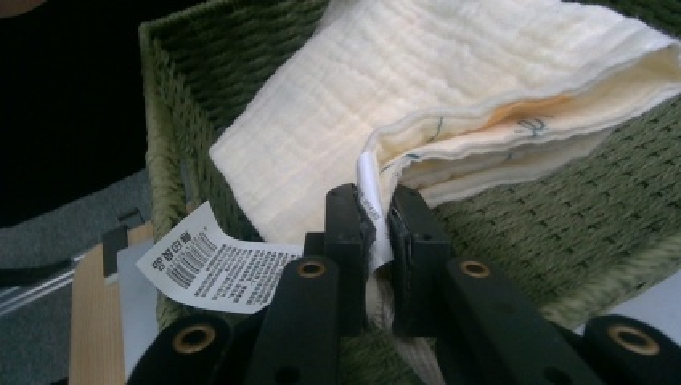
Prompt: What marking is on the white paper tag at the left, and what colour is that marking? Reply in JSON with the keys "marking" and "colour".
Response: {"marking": "barcode and printed text", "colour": "black"}

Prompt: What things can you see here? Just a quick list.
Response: A cream cloth, a green woven basket, a white printed label and black gripper jaws

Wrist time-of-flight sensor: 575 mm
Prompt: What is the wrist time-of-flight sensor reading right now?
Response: 575 mm

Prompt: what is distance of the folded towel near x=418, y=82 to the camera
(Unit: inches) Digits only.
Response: 5.9

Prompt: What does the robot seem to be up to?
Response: Gripping a cloth in a basket

